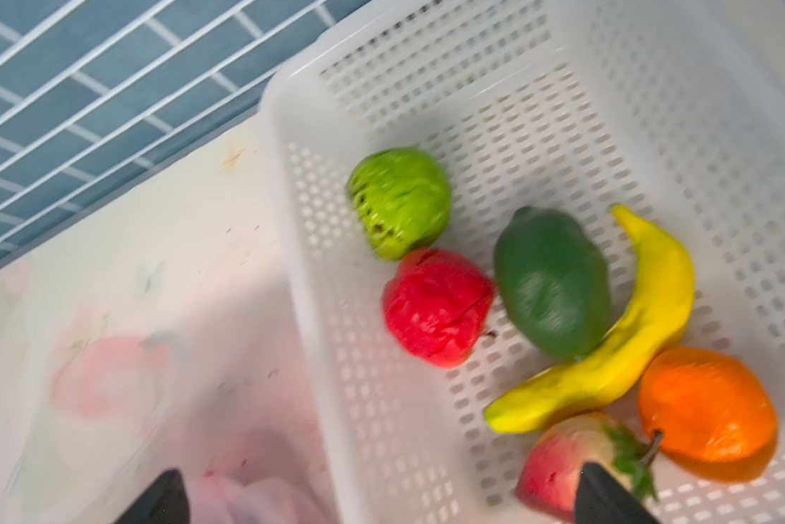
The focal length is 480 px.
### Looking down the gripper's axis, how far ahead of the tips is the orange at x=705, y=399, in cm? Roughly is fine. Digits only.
11

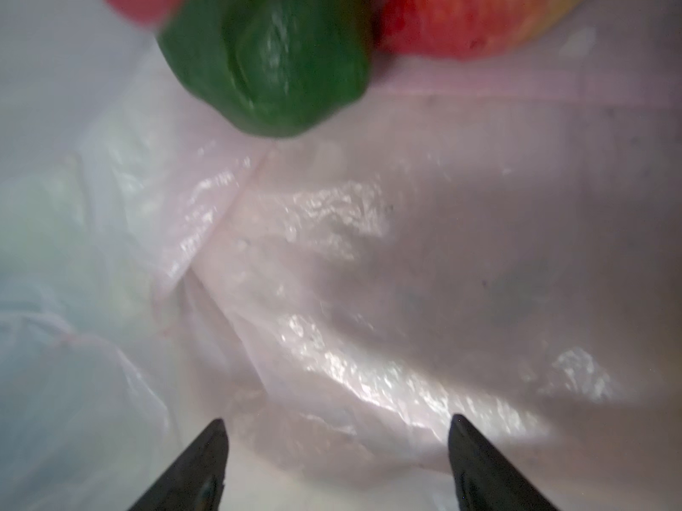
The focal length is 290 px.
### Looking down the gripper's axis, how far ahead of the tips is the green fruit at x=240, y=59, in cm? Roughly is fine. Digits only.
4

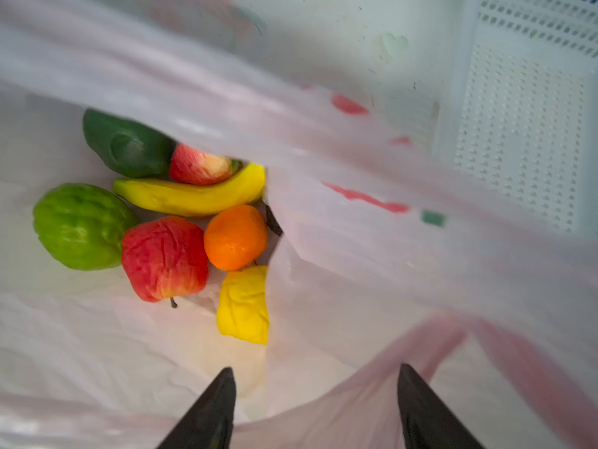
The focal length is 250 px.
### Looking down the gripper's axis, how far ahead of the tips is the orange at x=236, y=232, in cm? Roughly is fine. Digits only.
12

